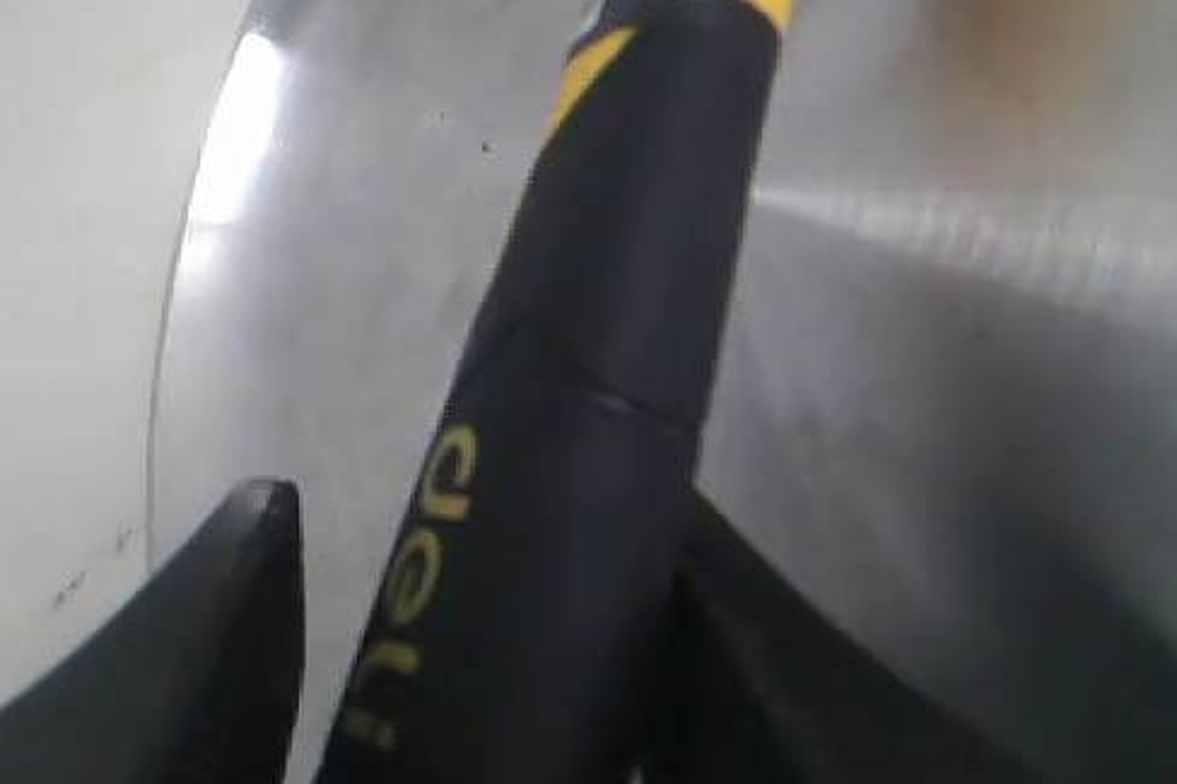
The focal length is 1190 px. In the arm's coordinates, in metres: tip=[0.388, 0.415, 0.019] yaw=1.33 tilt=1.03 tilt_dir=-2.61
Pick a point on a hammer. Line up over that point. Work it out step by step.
Hammer: at (596, 382)
Spot straight below the gripper: (742, 582)
Offset right in the image ~ 0.031 m, after correcting for the viewing angle (in raw pixels, the point is left of the landing spot)
Offset up in the image ~ 0.012 m
Image right, in the arm's axes = (cos(yaw), sin(yaw)) = (cos(1.33), sin(1.33)) = (0.238, 0.971)
Image up, in the arm's axes = (-sin(yaw), cos(yaw)) = (-0.971, 0.238)
Move = offset right * image right + offset up * image up = 0.031 * (0.238, 0.971) + 0.012 * (-0.971, 0.238) = (-0.004, 0.033) m
Target = tip + move = (0.388, 0.415) + (-0.004, 0.033) = (0.384, 0.448) m
Distance to move = sqrt((-0.004)**2 + 0.033**2) = 0.033 m
Lined up before moving (within 0.02 m)? 0.033 >= 0.02, so no
